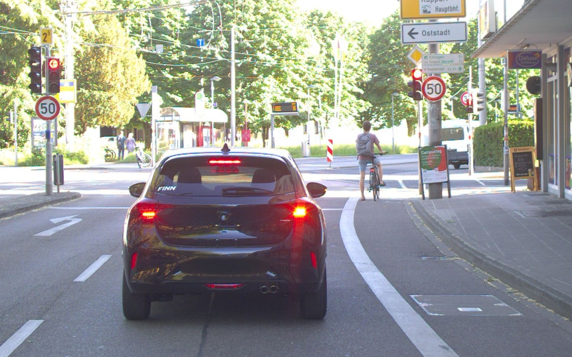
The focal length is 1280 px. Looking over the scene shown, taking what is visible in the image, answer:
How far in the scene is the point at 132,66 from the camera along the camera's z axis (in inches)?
2952

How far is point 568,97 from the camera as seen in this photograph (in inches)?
1082

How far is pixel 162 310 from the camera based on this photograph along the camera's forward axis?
10.4 meters

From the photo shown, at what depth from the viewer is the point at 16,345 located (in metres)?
9.52

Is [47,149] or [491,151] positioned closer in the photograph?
[491,151]

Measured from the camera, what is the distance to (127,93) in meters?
75.5

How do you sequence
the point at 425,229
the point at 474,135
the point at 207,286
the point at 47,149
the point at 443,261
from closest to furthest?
the point at 207,286, the point at 443,261, the point at 425,229, the point at 474,135, the point at 47,149

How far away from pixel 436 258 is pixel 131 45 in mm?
60335

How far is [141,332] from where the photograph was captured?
402 inches

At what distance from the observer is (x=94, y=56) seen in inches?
2986

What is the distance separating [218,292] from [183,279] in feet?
0.95

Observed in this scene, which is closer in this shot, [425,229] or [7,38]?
[425,229]

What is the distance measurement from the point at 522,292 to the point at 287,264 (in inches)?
162

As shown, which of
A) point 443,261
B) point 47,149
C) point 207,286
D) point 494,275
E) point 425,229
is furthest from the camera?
point 47,149

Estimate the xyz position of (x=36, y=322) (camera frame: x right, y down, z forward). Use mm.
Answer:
(-2068, 1188, 10625)

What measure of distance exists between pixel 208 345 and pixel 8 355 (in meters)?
1.50

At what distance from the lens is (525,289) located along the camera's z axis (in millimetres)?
13074

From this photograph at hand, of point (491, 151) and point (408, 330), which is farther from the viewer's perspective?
point (491, 151)

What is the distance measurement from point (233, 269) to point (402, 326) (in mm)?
1725

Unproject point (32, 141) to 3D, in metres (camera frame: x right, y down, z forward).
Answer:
(-14.86, -2.17, 75.09)

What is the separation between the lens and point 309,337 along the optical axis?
10098mm

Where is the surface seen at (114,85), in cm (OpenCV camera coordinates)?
(-1021, -548, 7592)

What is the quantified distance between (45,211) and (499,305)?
1503 cm
